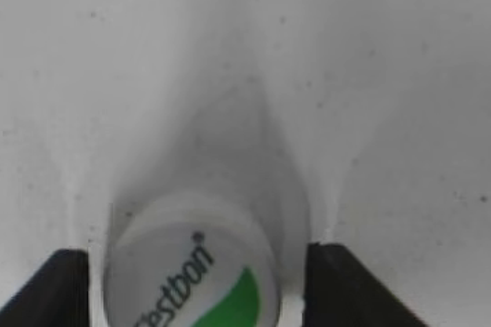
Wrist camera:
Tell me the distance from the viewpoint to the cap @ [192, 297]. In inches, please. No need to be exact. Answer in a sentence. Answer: The cap @ [192, 297] sits about 4 in away.
